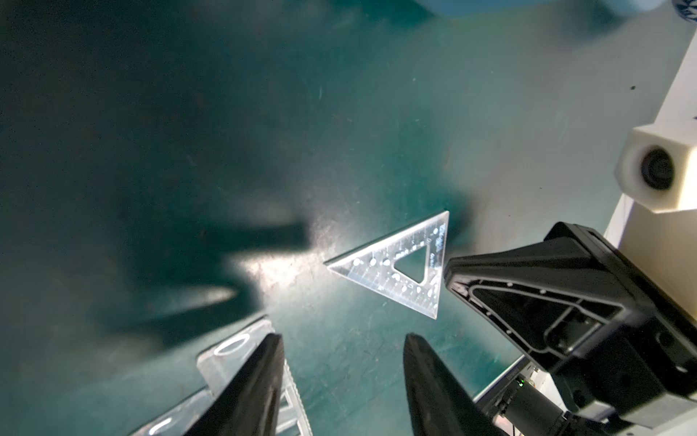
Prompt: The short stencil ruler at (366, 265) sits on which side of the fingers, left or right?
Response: right

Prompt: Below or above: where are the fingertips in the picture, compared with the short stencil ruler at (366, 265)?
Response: below

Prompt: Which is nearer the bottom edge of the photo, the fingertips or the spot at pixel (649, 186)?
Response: the fingertips

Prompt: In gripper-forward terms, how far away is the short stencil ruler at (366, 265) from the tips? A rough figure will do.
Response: about 4 cm

